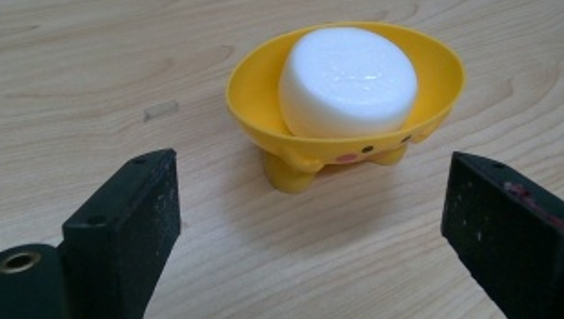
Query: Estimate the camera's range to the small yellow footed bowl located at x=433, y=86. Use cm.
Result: 21.4 cm
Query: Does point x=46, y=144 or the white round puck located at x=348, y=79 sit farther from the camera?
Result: Point x=46, y=144
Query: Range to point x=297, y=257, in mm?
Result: 198 mm
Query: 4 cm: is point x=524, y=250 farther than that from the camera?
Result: Yes
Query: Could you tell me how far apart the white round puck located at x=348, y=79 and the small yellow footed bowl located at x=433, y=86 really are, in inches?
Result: 2.4 in
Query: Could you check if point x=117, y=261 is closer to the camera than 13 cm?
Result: Yes
